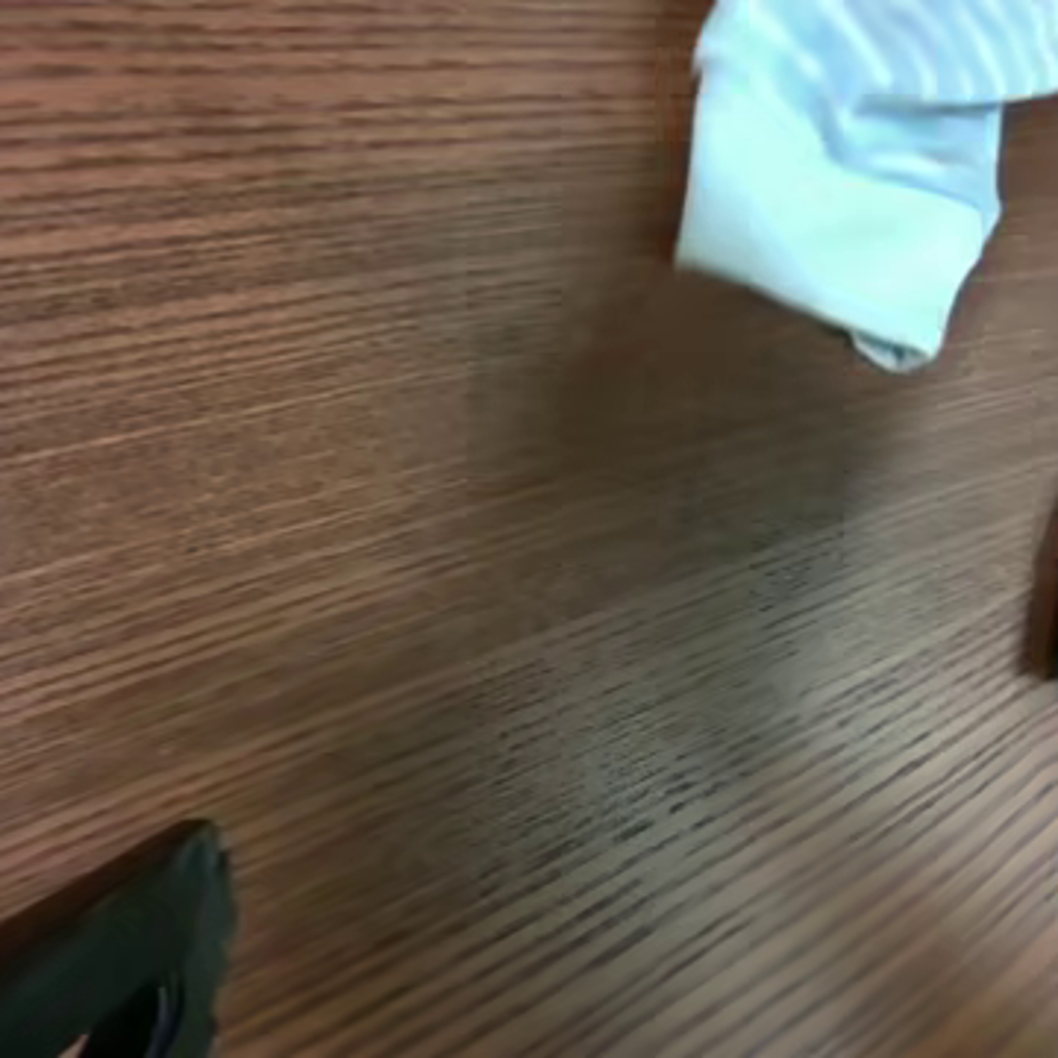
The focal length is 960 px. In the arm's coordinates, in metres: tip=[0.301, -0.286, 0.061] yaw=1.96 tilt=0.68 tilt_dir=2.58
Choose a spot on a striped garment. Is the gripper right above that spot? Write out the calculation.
Striped garment: at (853, 86)
Where the gripper would land: (404, 703)
Error right in the picture ≈ 0.090 m
Error up in the picture ≈ 0.114 m
Picture right, in the arm's axes = (cos(yaw), sin(yaw)) = (cos(1.96), sin(1.96)) = (-0.379, 0.925)
Picture up, in the arm's axes = (-sin(yaw), cos(yaw)) = (-0.925, -0.379)
Move = error right · picture right + error up · picture up = 0.090 · (-0.379, 0.925) + 0.114 · (-0.925, -0.379) = (-0.140, 0.040) m
Goal = tip + move = (0.301, -0.286) + (-0.140, 0.040) = (0.161, -0.246) m
Length of the move = √((-0.140)² + 0.040²) = 0.146 m
Lined up (within 0.02 m)? 0.146 ≥ 0.02, so no
